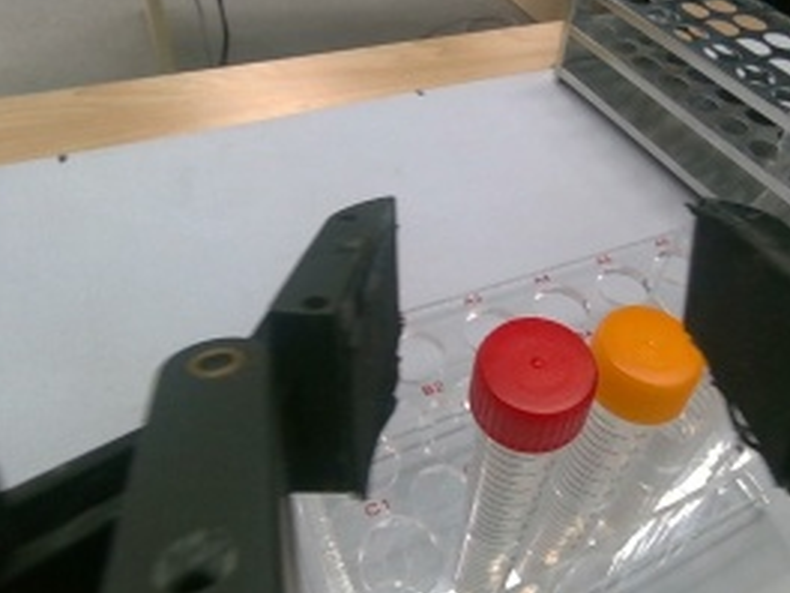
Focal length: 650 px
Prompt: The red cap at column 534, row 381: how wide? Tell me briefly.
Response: For the red cap at column 534, row 381, the width is 0.7 inches.

